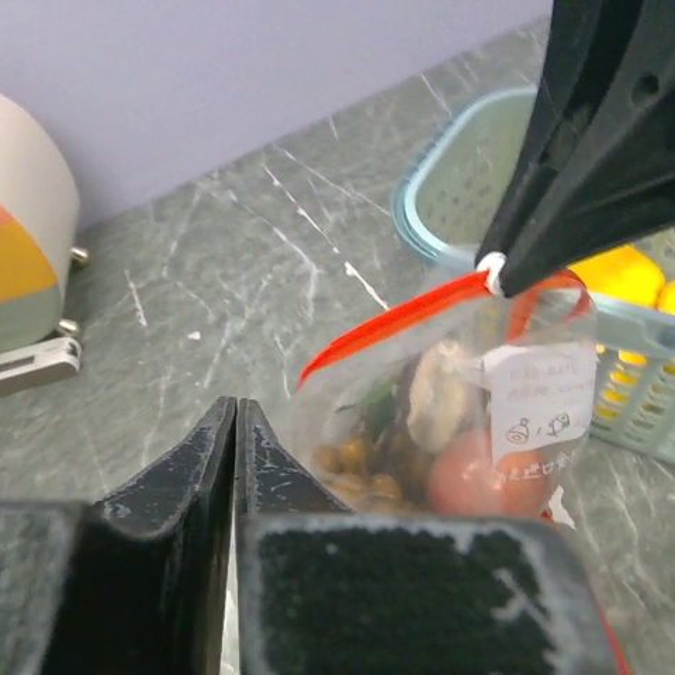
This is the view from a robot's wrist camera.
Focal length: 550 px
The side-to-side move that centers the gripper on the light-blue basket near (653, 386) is 0.233 meters right.
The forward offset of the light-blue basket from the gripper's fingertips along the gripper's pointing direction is 0.111 meters.
